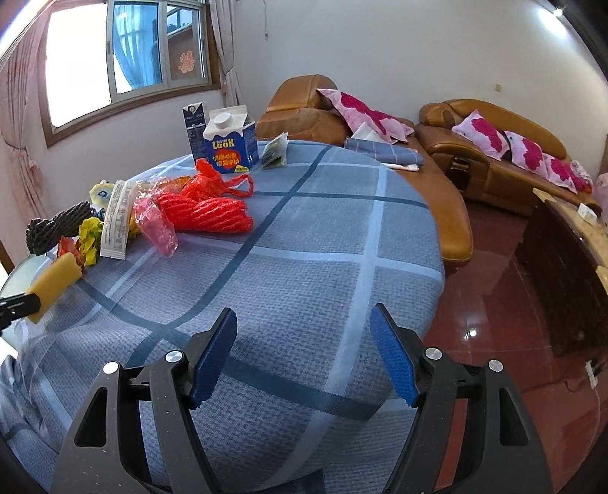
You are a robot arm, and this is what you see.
Comparing how far the blue-checked counter seen at x=322, y=266 and point x=298, y=398 are from the camera, the farther is the blue-checked counter seen at x=322, y=266.
Point x=466, y=117 and the blue-checked counter seen at x=322, y=266 sit about 237.8 centimetres from each other.
Measured in 3D, the distance from point x=225, y=154 to point x=291, y=270 is 27.4 centimetres.
The 3D distance between point x=239, y=289 and point x=244, y=357 comes to 6.0 centimetres.
Of point x=225, y=154 and point x=466, y=117, the one nearer the lens is point x=225, y=154.
The scene depth at point x=112, y=299 is 15.8 centimetres.
The camera sees point x=244, y=357 at a depth of 11.4 centimetres.
